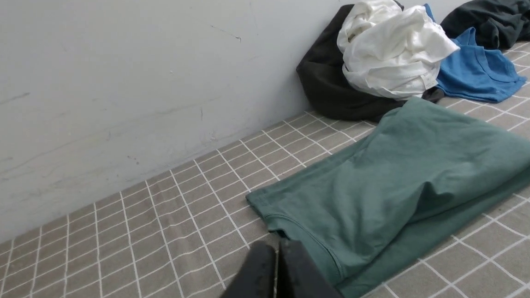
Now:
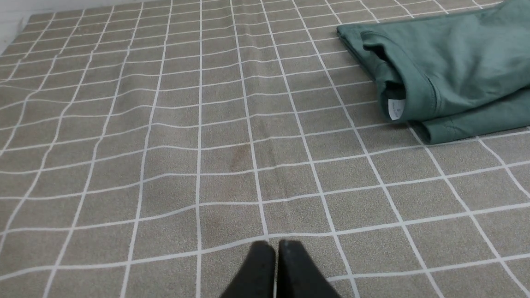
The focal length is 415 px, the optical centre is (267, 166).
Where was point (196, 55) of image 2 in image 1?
[129, 263]
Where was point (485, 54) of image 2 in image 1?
[364, 205]
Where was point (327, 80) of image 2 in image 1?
hidden
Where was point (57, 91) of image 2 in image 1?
out of view
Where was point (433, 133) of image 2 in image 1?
[346, 296]
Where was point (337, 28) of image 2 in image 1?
[246, 196]
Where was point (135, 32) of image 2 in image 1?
[67, 253]
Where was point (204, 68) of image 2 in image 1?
[140, 277]
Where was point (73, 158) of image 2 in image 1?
out of view
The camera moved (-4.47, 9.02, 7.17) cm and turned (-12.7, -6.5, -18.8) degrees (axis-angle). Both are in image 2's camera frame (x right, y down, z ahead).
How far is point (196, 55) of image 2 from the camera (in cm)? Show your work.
In image 1: (129, 263)
Lens distortion: small
Corrected for the turn = (129, 263) rotated by (12.7, 6.5, 18.8) degrees = (173, 130)
Parallax in y = 130 − 55 = 75 px
Pixels from centre = 130 − 166 = -36 px
Depth = (focal length × move down − pixels from centre × move ahead) ÷ parallax = (415 × 9.02 − (-36) × 7.17) ÷ 75 = (3743.3 − (-258.12)) ÷ 75 = 4001.42 ÷ 75 = 53.4 cm
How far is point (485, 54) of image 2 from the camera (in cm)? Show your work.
In image 1: (364, 205)
Lens distortion: small
Corrected for the turn = (364, 205) rotated by (12.7, 6.5, 18.8) degrees = (411, 152)
Parallax in y = 152 − 54 = 98 px
Pixels from centre = 152 − 166 = -14 px
Depth = (focal length × move down − pixels from centre × move ahead) ÷ parallax = (415 × 9.02 − (-14) × 7.17) ÷ 98 = (3743.3 − (-100.38)) ÷ 98 = 3843.68 ÷ 98 = 39.2 cm
